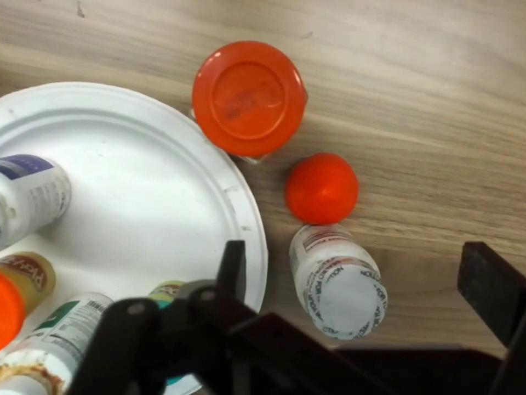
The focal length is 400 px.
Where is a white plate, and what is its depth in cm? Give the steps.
Location: (163, 201)
Opposite edges: (50, 84), (109, 296)
Apparent size = sqrt((109 - 50)^2 + (296 - 84)^2) = 220 px
Actual size: about 14.1 cm
Distance from the camera = focal length * actual size / apparent size = 400 * 14.1 / 220 = 25.6 cm
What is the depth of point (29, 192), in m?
0.212
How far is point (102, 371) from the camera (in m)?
0.086
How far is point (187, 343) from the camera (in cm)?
11.3
